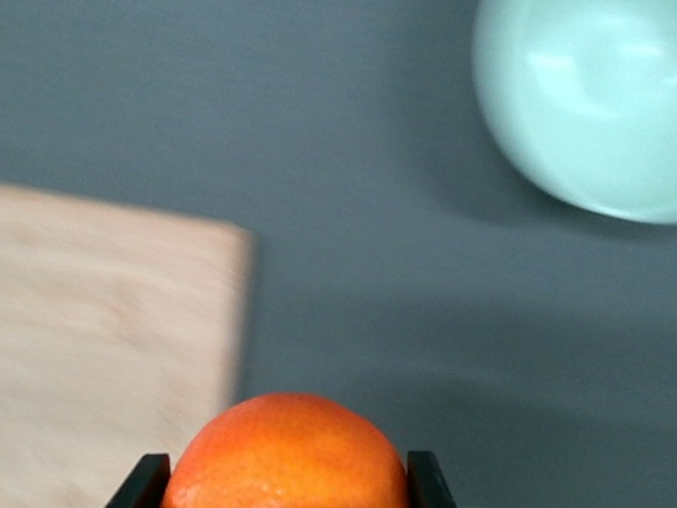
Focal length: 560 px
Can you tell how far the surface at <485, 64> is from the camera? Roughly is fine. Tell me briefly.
11 inches, roughly.

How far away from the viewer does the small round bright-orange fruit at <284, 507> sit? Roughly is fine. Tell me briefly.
I'd say 5 inches.

